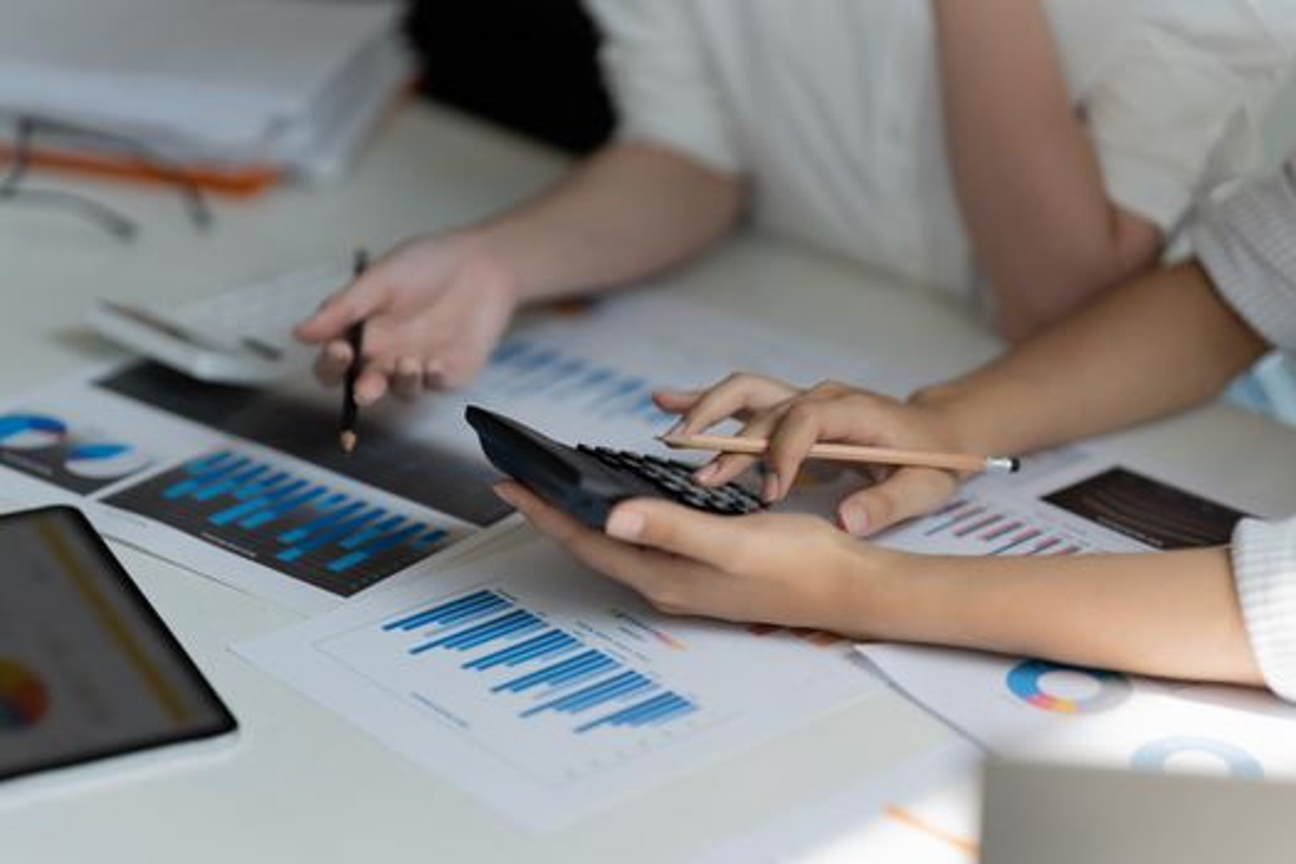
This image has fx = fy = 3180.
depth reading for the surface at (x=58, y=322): 1.92m.
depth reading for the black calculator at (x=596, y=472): 1.50m.
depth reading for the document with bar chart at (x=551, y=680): 1.51m.
